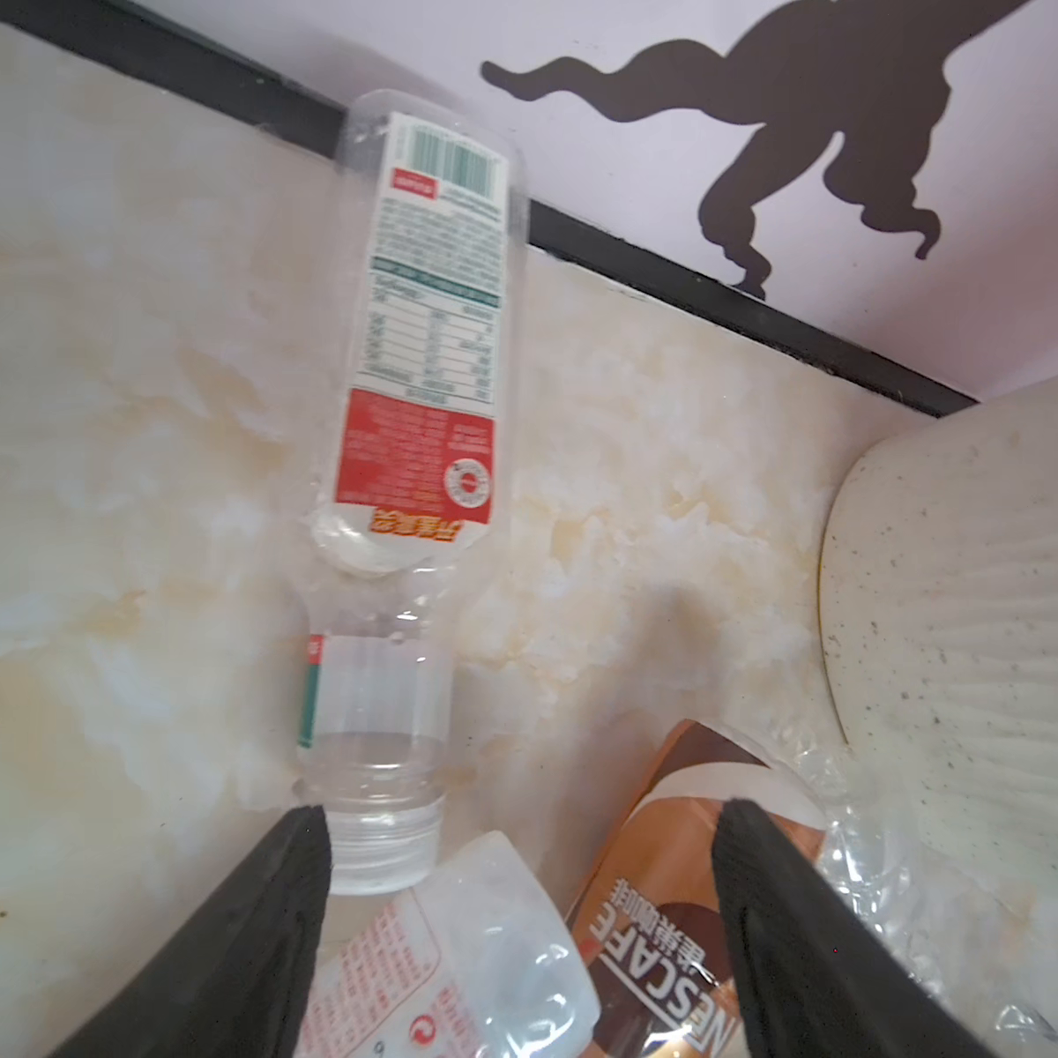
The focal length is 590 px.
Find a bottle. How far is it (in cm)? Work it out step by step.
Position in the image: (405, 490)
Edge pixels: (305, 486), (506, 509)
Size in pixels = sqrt((506 - 305)^2 + (509 - 486)^2) = 202 px
Actual size: about 5.3 cm
Depth = focal length * actual size / size in pixels = 590 * 5.3 / 202 = 15.5 cm
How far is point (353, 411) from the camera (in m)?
0.154
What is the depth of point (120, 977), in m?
0.157
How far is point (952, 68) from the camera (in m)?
0.233
